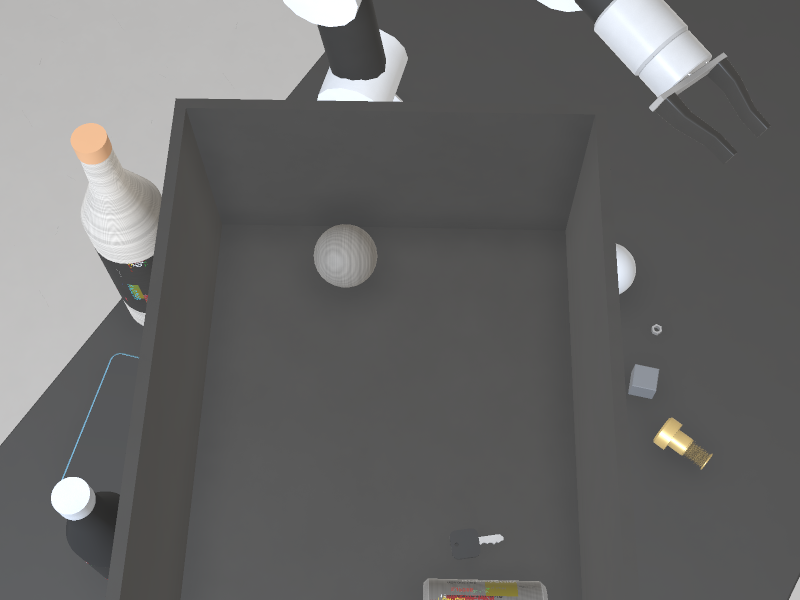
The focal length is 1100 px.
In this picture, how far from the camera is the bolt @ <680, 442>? 1.076 m.
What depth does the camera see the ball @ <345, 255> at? 1.124 m.
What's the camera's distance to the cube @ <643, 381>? 1.104 m.
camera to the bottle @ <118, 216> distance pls 0.974 m.
